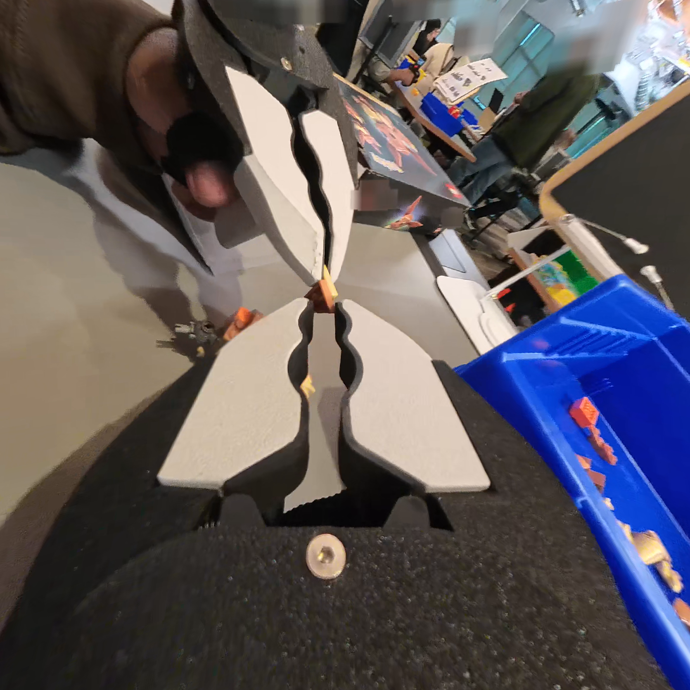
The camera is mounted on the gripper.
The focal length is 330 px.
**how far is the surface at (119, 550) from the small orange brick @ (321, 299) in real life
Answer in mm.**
About 104mm, straight-line.

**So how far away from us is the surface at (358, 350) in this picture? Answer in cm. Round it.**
The depth is 10cm.

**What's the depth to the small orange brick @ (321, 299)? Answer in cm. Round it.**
14cm, roughly.

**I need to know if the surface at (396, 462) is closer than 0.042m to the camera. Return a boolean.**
false

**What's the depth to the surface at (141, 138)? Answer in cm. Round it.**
It's 19cm away.

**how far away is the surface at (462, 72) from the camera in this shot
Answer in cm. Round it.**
Looks like 251cm.

